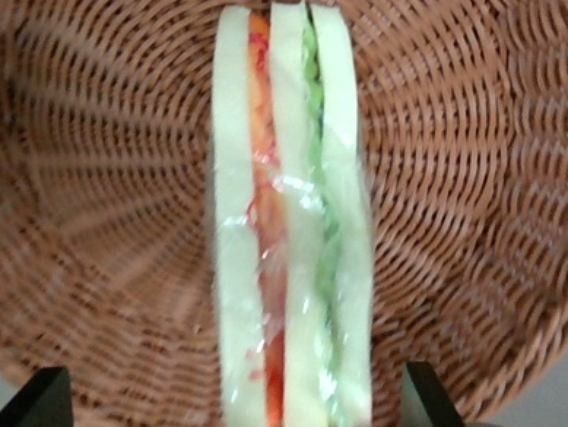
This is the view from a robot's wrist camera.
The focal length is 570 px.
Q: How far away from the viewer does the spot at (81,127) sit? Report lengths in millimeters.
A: I'd say 251 mm.
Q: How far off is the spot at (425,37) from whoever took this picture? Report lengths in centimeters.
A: Roughly 21.9 cm.
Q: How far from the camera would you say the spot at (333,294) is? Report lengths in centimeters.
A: The spot at (333,294) sits about 16.8 cm away.
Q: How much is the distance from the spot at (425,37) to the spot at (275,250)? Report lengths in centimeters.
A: Looks like 11.1 cm.
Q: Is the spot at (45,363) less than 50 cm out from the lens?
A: Yes
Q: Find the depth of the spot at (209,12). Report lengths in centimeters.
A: Its depth is about 22.7 cm.
